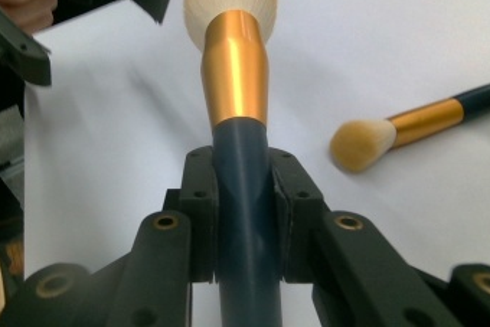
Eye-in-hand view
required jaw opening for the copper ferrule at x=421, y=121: 1.7 cm
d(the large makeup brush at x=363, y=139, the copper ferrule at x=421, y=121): 4.0 cm
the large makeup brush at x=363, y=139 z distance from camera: 17.7 cm
